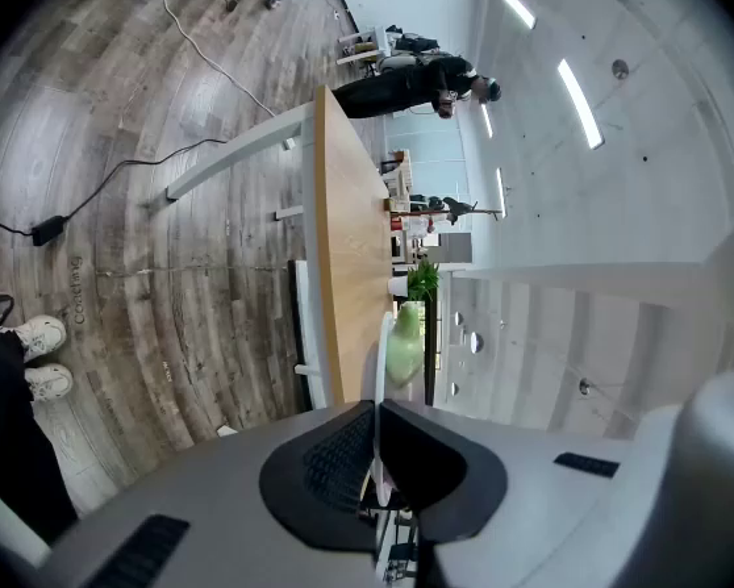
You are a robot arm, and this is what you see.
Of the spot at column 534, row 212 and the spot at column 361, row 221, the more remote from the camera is the spot at column 534, row 212.
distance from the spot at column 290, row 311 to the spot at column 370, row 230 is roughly ninety centimetres
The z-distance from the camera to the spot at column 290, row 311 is one hundred twenty-nine centimetres.
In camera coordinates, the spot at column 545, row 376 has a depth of three hundred three centimetres.
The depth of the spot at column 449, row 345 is six hundred fifty-five centimetres.
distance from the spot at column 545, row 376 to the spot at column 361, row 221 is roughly four hundred eighty-three centimetres
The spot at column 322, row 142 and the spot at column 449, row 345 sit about seven hundred twenty-one centimetres from each other.
